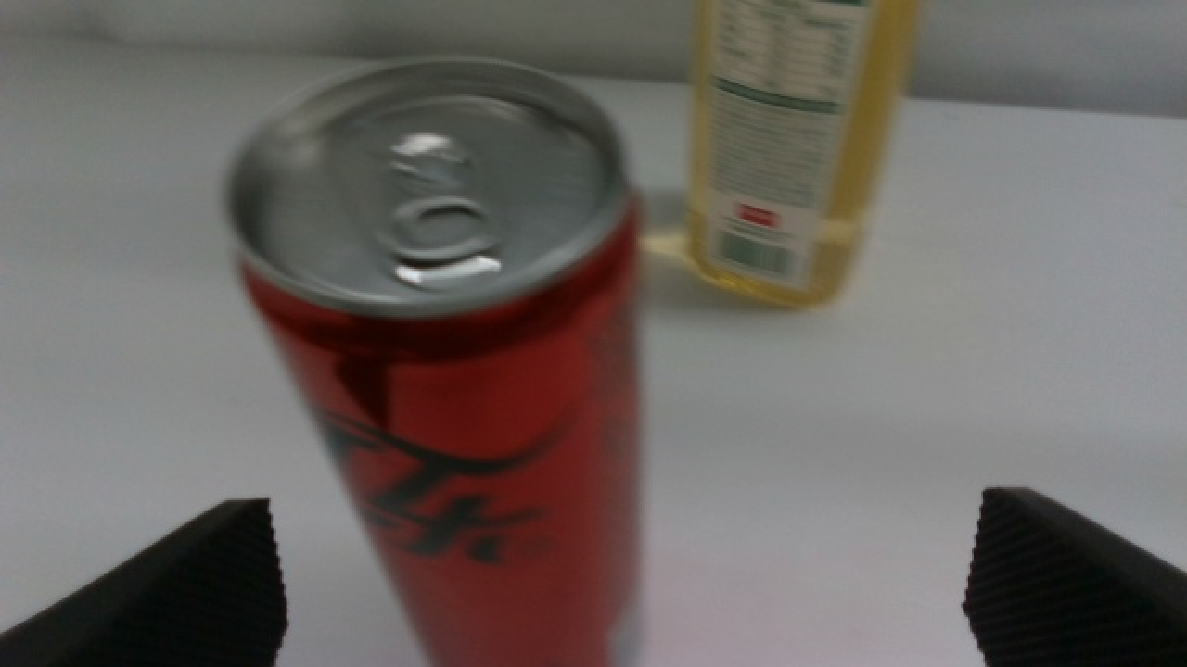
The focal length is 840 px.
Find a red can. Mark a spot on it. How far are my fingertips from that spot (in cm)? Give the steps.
Where the fingertips would meet: at (632, 565), depth ≈ 11.9 cm
Red can: at (434, 210), depth ≈ 12.8 cm
Ahead = object depth - fingertip depth = 12.8 - 11.9 = 0.9 cm
Right of the fingertips ≈ -3.0 cm
Down from the fingertips ≈ -5.2 cm
Straight-line distance = √(ahead² + right² + down²) = √(0.9² + (-3.0)² + (-5.2)²) = 6.1 cm
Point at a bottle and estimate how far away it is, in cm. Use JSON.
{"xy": [802, 62], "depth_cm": 22.7}
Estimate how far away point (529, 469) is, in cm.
14.3
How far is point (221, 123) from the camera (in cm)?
38.4
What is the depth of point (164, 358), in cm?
28.1
